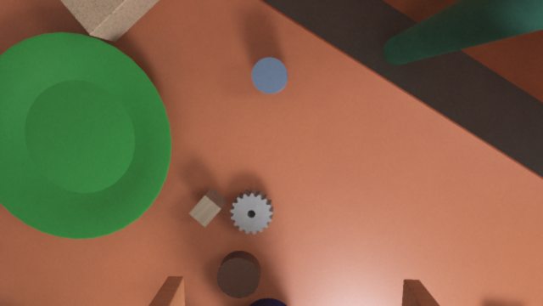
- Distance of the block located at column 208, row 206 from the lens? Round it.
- 40 cm.
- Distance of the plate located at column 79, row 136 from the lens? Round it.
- 43 cm.
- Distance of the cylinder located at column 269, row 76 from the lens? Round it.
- 37 cm.
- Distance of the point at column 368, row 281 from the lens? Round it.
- 44 cm.
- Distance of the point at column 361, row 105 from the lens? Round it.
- 41 cm.
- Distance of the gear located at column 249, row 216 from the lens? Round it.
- 41 cm.
